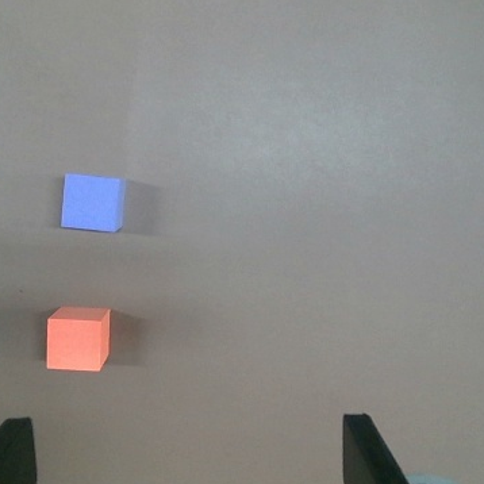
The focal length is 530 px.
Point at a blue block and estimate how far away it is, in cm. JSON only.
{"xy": [92, 206], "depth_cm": 58.6}
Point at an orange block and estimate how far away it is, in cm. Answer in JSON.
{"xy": [77, 330], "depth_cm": 60.2}
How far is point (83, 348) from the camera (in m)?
0.605
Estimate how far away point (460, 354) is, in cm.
68.5
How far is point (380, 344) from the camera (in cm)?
67.9
